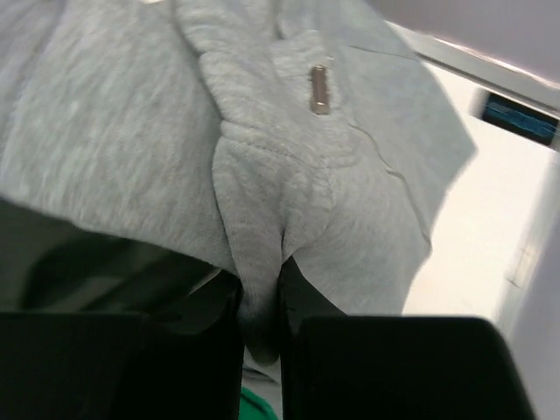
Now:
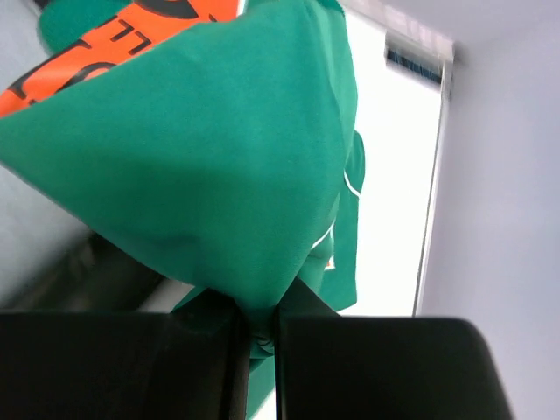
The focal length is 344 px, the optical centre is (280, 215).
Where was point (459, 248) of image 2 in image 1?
[542, 325]
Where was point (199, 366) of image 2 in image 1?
on the gripper
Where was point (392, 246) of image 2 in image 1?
[443, 303]
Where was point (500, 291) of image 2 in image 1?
out of view
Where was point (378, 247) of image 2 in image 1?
[424, 300]
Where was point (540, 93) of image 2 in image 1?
out of view
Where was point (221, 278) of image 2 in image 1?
moved
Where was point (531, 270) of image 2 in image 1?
out of view
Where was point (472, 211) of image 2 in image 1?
out of view
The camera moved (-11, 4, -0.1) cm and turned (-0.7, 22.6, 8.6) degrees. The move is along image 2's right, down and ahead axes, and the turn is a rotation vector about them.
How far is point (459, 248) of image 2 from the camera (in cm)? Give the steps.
In image 1: (542, 325)
Lens distortion: small
Corrected for the turn = (542, 325) rotated by (0.7, -22.6, -8.6) degrees = (380, 277)
Parallax in x = 380 − 459 = -79 px
Pixels from centre = 380 − 280 = 100 px
Depth = (focal length × move right − pixels from centre × move ahead) / parallax = (344 × (-11) − 100 × (-0.1)) / (-79) = (-3784 − (-10)) / (-79) = -3774 / (-79) = 47.8 cm
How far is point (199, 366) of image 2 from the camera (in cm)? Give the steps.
In image 1: it moves with the camera, so can't triangulate
Depth ≈ 5.1 cm
